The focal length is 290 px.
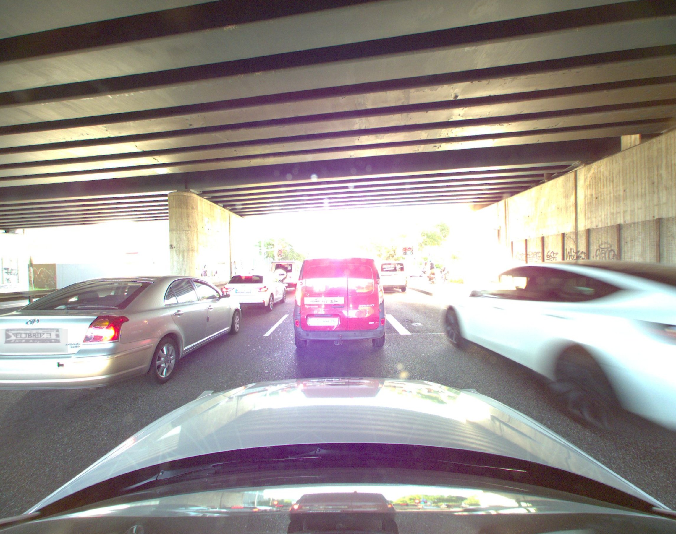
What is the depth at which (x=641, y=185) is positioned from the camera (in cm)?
806

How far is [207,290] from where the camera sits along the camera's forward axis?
6216 mm

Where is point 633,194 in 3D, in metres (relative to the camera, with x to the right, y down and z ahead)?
(8.45, -2.04, 8.30)

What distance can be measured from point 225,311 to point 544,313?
539 cm

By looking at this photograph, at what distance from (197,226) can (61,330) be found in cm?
1070

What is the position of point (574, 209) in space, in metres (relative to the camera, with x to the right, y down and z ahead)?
(8.47, -2.04, 10.38)

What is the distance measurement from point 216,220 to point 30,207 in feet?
35.3

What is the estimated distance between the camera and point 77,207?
16420mm

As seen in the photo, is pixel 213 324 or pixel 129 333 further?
pixel 213 324

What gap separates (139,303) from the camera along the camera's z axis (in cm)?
364

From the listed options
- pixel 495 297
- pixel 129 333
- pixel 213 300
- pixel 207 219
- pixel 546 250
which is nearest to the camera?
pixel 129 333

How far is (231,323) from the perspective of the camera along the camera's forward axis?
250 inches

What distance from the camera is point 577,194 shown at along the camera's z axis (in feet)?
33.7

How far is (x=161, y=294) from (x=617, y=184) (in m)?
12.3

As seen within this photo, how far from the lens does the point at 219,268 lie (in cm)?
1515

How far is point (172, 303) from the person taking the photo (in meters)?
4.34

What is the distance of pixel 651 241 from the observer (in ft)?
25.8

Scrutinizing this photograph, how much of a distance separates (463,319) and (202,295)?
527 centimetres

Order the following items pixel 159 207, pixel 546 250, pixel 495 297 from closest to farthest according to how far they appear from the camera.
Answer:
pixel 495 297 < pixel 546 250 < pixel 159 207

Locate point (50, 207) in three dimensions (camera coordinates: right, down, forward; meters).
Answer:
(-15.93, -3.28, 15.77)

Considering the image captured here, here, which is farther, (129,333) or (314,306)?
(314,306)

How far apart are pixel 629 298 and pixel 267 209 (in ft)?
56.8

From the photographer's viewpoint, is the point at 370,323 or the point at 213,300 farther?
the point at 213,300
